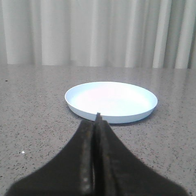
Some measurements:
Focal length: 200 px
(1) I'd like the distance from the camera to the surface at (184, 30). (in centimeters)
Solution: Around 71.1 centimeters.
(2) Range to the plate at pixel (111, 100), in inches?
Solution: It's about 17.3 inches away.
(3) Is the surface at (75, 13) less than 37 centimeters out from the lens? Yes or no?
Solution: no
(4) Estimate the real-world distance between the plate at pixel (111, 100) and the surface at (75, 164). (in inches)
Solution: That's roughly 14.6 inches.
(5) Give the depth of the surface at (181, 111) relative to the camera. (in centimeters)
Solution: Around 39.8 centimeters.
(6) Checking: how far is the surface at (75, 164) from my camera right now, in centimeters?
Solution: The surface at (75, 164) sits about 7.2 centimeters away.
